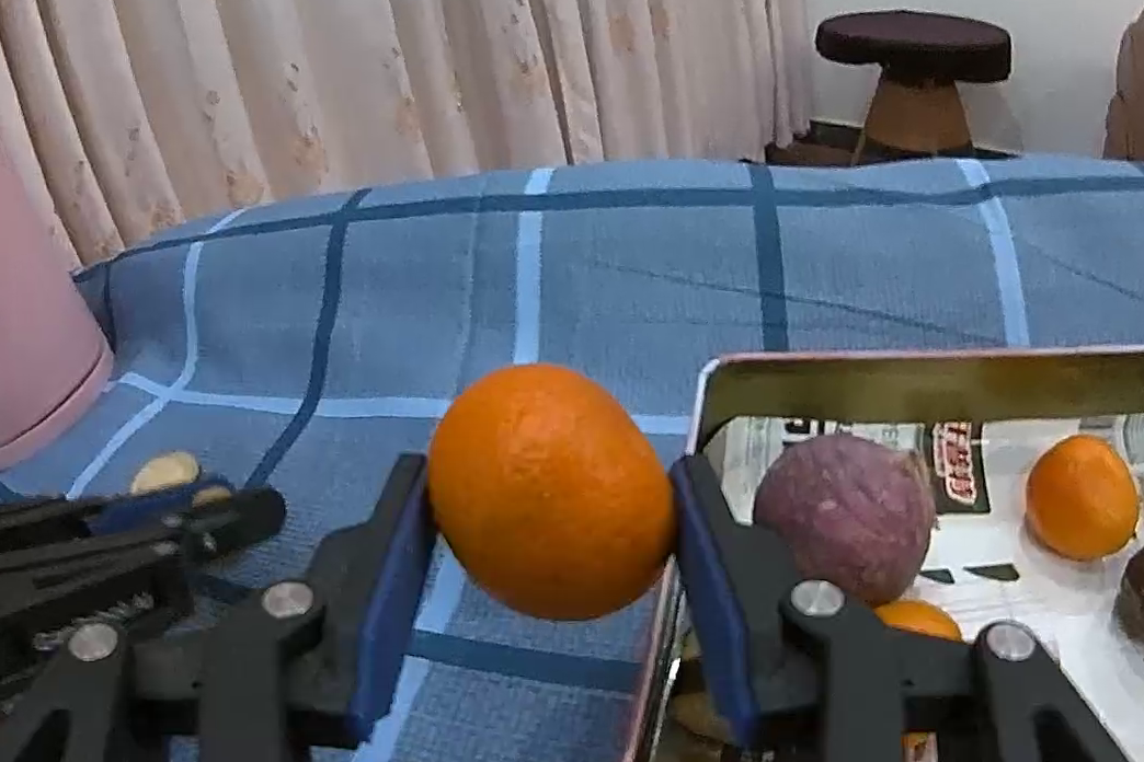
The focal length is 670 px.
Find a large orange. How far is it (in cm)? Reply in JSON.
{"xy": [546, 485], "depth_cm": 9.8}
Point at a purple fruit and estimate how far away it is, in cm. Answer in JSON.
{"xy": [850, 505], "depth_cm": 14.3}
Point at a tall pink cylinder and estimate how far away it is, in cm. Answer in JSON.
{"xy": [22, 332], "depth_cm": 29.7}
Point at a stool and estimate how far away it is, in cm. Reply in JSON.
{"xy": [924, 56], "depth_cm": 155.3}
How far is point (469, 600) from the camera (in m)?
0.196
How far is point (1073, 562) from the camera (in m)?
0.148
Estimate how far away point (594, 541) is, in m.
0.097
